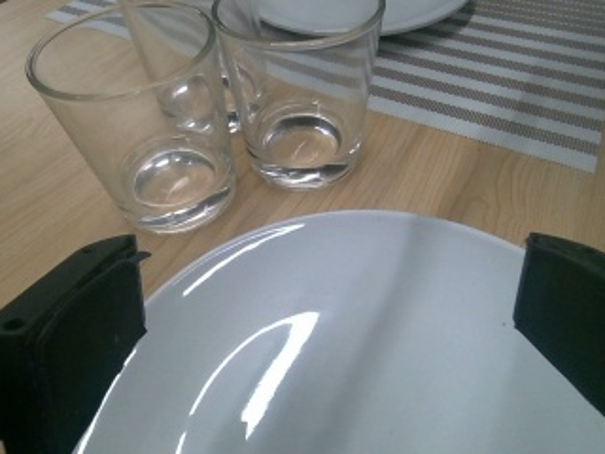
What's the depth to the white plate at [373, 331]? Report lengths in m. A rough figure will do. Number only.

0.16

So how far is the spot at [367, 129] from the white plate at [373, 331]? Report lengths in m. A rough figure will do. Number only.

0.13

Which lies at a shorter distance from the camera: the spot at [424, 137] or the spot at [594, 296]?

spot at [594, 296]

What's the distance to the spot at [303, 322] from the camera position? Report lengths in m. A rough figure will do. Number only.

0.17

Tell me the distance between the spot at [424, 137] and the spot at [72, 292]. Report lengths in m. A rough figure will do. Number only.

0.22

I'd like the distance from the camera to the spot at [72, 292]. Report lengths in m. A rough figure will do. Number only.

0.07

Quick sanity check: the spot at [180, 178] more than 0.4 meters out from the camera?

No

